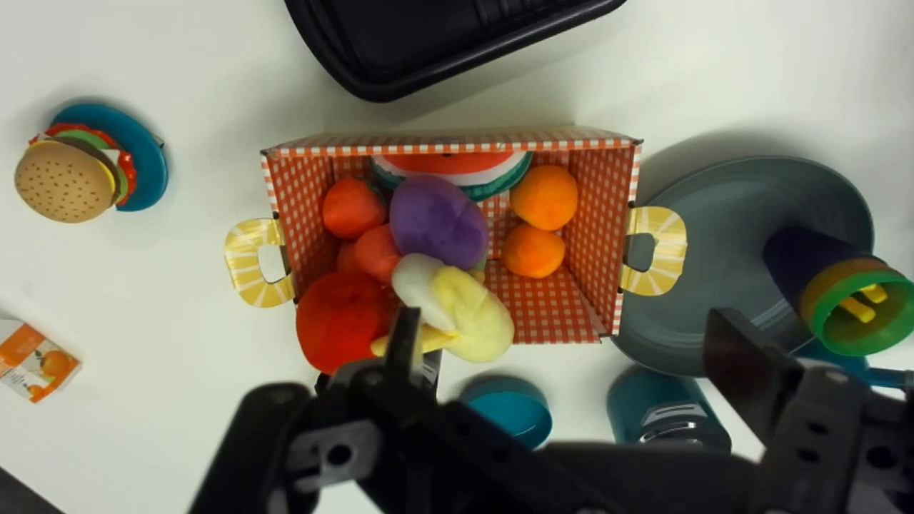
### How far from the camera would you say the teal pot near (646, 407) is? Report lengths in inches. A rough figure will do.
About 21 inches.

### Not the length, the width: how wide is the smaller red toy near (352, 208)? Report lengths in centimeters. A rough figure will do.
About 5 centimeters.

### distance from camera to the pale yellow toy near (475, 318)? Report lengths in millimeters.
About 369 millimeters.

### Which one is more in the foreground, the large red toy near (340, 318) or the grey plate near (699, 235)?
The large red toy.

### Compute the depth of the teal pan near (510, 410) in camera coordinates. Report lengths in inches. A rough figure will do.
About 24 inches.

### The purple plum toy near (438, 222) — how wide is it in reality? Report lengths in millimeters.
About 75 millimeters.

